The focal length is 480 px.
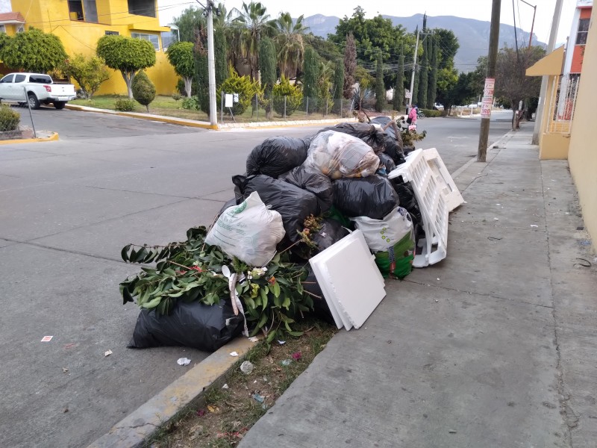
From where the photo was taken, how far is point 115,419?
8.57 feet

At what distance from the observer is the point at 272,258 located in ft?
11.9

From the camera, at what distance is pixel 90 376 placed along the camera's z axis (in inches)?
118

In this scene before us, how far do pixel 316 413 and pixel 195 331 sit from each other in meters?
1.03

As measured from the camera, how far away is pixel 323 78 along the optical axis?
1575 inches

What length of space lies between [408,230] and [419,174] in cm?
128

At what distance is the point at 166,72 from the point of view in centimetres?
3978

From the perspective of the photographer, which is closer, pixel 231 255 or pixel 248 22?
pixel 231 255

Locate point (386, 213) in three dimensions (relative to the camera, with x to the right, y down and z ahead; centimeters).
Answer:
(78, -9, 419)

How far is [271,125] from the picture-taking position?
92.6ft

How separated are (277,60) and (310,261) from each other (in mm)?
39864

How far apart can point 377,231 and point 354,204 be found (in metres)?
0.31

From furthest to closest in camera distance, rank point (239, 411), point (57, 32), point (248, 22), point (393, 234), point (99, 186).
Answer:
1. point (248, 22)
2. point (57, 32)
3. point (99, 186)
4. point (393, 234)
5. point (239, 411)

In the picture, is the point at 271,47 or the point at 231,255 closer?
the point at 231,255

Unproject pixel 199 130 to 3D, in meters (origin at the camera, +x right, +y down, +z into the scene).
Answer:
(-4.72, -4.47, 22.72)

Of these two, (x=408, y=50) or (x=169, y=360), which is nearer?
(x=169, y=360)

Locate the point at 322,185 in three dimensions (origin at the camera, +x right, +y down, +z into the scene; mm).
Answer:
(211, -334, 4141)

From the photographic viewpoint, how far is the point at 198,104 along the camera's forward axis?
3067 centimetres

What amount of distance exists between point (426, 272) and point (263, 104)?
2778 centimetres

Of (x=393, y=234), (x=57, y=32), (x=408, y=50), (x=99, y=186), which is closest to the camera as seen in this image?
(x=393, y=234)

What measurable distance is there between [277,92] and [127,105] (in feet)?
33.5

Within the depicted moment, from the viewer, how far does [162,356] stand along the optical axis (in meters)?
3.26

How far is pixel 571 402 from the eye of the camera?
2658 millimetres
